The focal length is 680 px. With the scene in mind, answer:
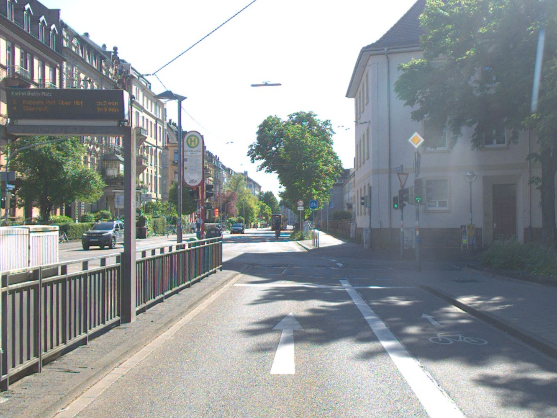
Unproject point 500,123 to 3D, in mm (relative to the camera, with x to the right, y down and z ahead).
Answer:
(9997, -3673, 29773)

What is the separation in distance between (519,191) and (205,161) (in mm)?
21082

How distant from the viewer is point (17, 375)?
5.98 m

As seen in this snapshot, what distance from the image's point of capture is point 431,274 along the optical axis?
69.4 ft

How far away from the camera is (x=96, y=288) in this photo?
27.4 ft

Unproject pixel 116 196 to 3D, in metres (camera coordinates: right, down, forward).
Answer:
(-16.45, -1.23, 70.25)

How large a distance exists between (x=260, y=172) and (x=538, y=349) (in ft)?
233

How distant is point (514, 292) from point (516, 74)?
14123 millimetres

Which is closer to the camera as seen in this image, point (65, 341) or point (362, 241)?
point (65, 341)

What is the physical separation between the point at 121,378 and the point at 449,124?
26.6m

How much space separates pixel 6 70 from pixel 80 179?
10506mm

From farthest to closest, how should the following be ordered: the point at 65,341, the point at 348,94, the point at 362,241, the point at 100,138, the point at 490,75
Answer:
the point at 348,94, the point at 362,241, the point at 490,75, the point at 100,138, the point at 65,341

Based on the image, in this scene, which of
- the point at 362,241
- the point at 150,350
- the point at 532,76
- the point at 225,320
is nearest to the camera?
the point at 150,350

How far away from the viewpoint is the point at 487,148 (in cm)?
3394

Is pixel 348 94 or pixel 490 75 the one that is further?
pixel 348 94

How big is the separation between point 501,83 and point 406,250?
10241 millimetres

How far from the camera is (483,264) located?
71.4 feet

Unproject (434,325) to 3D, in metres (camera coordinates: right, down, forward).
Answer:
(2.41, 1.71, 10.27)

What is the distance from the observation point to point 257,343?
878 cm

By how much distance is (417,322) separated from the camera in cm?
1073

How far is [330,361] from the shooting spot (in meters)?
7.59

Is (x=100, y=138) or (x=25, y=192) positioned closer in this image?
(x=100, y=138)

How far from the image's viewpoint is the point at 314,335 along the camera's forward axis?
9.37 meters
